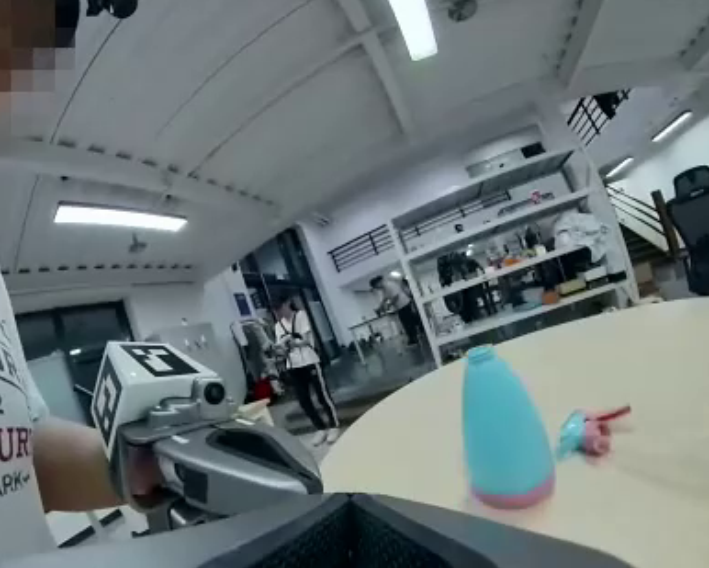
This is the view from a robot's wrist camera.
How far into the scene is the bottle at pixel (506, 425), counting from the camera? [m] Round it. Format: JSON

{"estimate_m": 0.20}

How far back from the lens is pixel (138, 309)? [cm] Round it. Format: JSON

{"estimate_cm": 329}

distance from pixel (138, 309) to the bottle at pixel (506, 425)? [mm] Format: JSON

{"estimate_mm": 4383}

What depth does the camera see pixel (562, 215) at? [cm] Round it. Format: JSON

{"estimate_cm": 226}

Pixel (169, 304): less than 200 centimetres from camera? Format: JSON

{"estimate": false}

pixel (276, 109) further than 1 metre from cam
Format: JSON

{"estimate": true}

